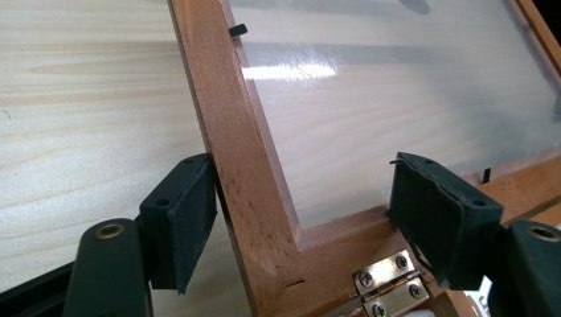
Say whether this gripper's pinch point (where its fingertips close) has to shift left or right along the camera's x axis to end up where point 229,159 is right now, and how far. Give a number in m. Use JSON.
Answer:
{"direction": "left", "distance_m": 0.025}

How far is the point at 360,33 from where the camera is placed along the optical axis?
0.841ft

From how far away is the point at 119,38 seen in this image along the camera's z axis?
6.60 inches

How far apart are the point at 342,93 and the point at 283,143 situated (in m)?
0.070

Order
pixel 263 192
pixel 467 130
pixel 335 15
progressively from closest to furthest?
pixel 263 192 < pixel 467 130 < pixel 335 15

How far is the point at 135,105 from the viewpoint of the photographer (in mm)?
150

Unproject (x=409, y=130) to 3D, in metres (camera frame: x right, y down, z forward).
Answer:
(0.095, -0.021, 0.211)

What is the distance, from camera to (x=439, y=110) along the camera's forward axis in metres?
0.238

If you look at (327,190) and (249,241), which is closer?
(249,241)

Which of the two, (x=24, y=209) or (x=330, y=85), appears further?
(x=330, y=85)

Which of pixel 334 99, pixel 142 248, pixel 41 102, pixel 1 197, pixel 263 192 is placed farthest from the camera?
pixel 334 99

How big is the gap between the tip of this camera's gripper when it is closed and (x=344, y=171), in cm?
6.6

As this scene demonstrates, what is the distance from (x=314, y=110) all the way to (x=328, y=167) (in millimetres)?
42

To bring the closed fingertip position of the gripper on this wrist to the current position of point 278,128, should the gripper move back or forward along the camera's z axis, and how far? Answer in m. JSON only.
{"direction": "forward", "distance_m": 0.058}

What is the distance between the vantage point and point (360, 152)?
7.24 inches

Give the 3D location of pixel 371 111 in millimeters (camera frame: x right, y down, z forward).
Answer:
(65, -34, 207)

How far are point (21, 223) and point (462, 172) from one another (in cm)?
25.1

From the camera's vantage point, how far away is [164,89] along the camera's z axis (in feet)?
0.526

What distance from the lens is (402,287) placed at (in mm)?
87

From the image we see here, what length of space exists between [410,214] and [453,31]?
1.083 ft

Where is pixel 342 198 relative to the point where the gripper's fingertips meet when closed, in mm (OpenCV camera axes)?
(25, 15, 48)

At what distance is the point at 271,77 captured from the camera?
0.192 meters

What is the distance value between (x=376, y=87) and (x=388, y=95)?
0.037 feet

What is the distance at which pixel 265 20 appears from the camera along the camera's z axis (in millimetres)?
221

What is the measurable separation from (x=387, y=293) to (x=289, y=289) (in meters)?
0.032

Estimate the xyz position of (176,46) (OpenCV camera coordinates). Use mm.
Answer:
(-65, -70, 179)

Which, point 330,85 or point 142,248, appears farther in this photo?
point 330,85
